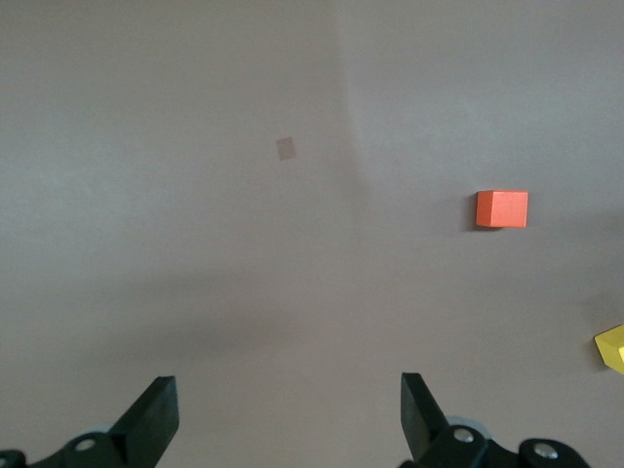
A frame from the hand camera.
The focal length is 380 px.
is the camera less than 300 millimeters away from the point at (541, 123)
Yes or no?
no

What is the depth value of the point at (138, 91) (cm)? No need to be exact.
53 centimeters

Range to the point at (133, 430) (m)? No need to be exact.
0.11 meters

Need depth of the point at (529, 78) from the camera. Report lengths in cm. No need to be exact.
53 centimeters

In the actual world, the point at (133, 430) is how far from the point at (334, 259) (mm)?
451 millimeters

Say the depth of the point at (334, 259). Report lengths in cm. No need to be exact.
56 centimeters

